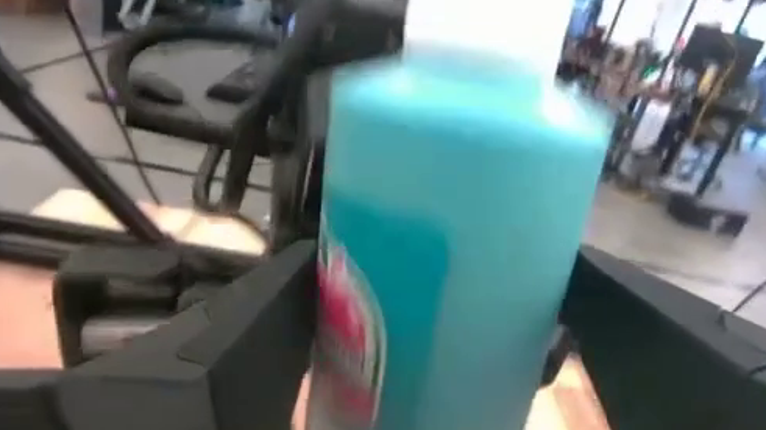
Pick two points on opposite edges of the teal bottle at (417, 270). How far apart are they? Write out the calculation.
Real span ≈ 4.4 cm
Endpoints: (319, 263), (566, 281)
Apparent span = sqrt((566 - 319)^2 + (281 - 263)^2) = 248 px
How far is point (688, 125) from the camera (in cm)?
416.3
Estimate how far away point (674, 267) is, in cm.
313.9
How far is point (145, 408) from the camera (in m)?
0.046
